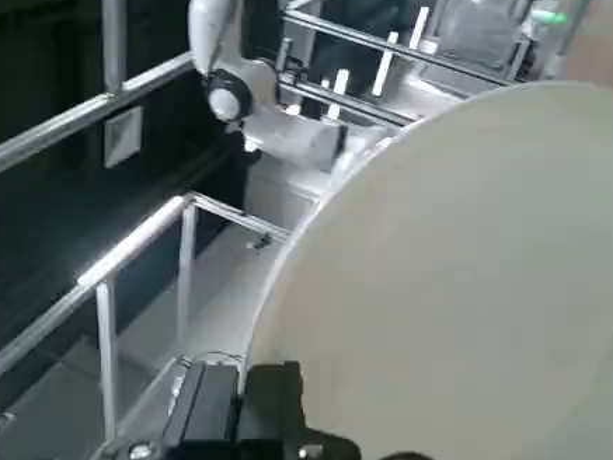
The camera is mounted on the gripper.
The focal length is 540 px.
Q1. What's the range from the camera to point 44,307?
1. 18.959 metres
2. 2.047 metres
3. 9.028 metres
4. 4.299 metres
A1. 4

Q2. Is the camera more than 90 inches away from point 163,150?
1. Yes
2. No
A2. 1

